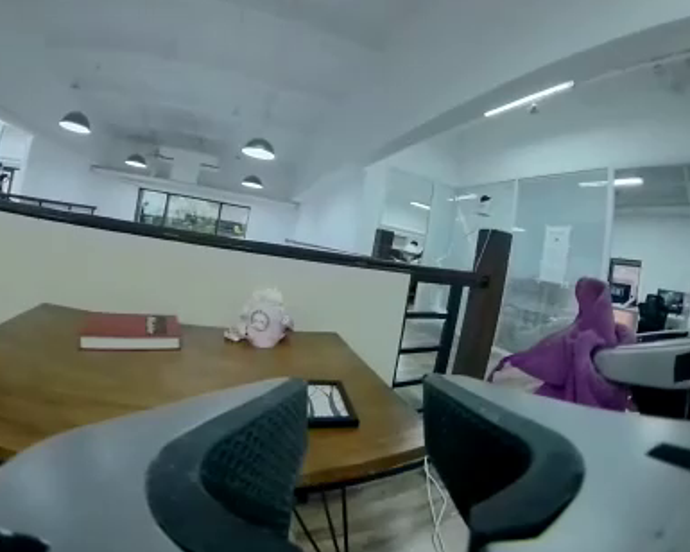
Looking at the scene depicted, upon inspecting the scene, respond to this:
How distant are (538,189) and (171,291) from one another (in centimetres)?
379.8

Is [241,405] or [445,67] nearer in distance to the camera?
[241,405]

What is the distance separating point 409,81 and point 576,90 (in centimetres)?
211.4

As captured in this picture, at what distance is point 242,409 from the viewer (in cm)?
8.0

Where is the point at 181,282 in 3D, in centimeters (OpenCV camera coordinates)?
(-50.2, 2.7, 77.2)

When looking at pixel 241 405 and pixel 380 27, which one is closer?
pixel 241 405

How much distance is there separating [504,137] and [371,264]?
11.918 ft

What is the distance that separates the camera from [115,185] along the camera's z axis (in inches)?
192.15

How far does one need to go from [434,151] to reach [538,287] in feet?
8.564

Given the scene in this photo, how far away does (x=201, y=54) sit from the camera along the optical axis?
9.312ft

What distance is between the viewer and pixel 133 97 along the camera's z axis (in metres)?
3.676

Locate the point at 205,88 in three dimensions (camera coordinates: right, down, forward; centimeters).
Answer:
(-239.5, -305.5, 361.8)

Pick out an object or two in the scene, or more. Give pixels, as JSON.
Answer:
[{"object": "distant table", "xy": [20, 377]}]

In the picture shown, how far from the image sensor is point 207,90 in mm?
3672

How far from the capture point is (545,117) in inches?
100.21

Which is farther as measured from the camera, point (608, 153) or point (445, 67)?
point (608, 153)

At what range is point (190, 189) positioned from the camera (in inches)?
209.94

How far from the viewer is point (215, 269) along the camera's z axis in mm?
807
